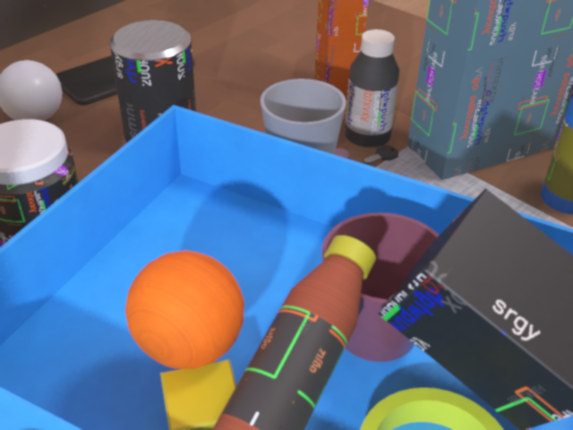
How far is the bottle at <372, 91> from me, looking through this camera? Answer in metres.
0.681
what depth is the ball at <29, 91> at
Answer in metres.
0.702
Find the depth of the point at <69, 249>. Answer in metres.
0.559
Camera distance of the point at <192, 260>? Answer in metres.
0.437
